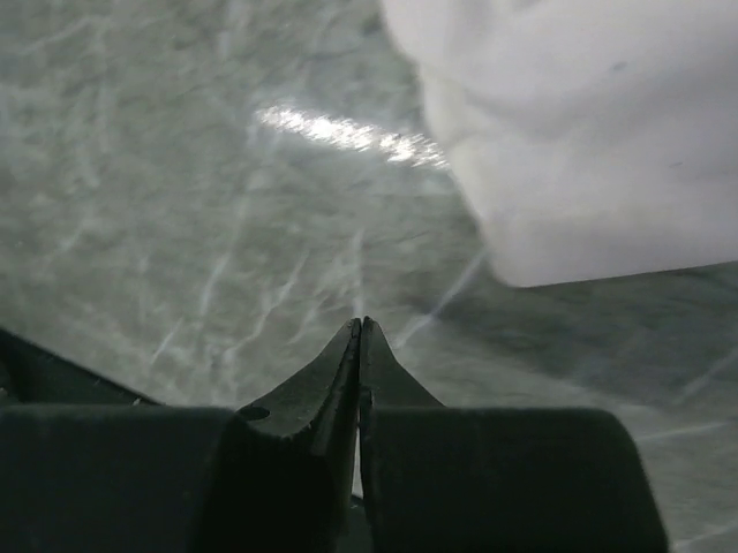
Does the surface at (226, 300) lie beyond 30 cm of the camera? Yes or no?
No.
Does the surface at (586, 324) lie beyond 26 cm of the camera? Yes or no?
No.
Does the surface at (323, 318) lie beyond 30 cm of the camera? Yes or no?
No.
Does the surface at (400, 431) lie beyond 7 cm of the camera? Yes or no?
No.
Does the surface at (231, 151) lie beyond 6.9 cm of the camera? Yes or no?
Yes.
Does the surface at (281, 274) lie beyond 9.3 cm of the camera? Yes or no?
Yes.
